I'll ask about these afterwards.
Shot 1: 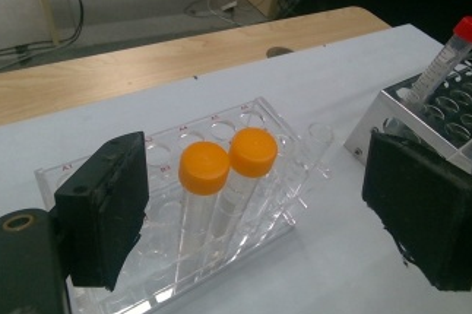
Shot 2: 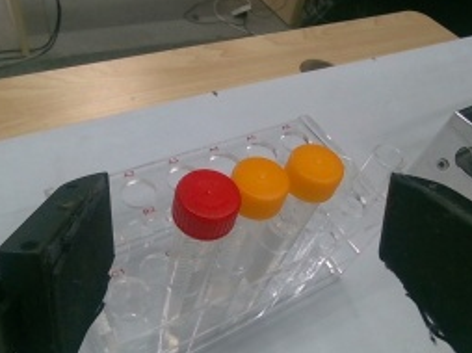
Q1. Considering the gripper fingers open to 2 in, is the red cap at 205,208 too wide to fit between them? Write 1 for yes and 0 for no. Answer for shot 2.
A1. 0

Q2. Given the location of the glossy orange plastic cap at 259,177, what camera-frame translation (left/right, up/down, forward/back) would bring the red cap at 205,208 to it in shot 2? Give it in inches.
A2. 0.7 in right, 0.4 in up and 0.7 in forward

